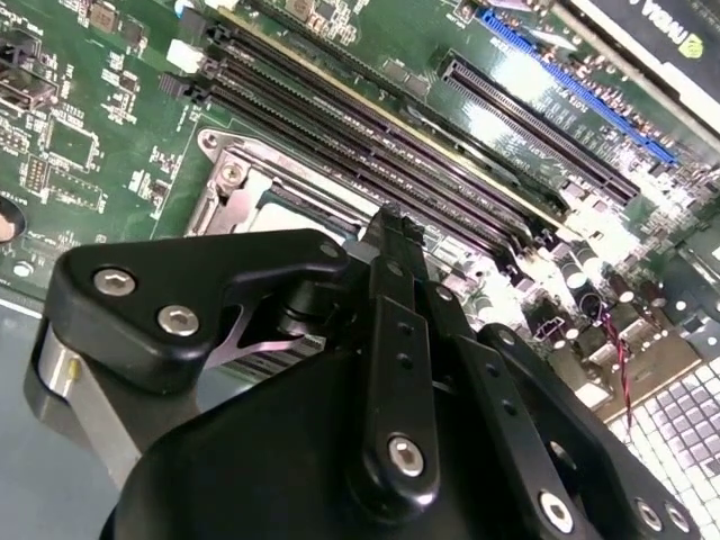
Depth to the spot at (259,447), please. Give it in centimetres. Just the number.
6.2

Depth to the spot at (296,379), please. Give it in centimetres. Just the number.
7.6

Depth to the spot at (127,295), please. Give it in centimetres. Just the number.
7.1

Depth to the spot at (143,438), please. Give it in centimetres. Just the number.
6.4

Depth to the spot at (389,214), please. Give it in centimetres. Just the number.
15.3

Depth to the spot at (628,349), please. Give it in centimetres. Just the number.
20.8

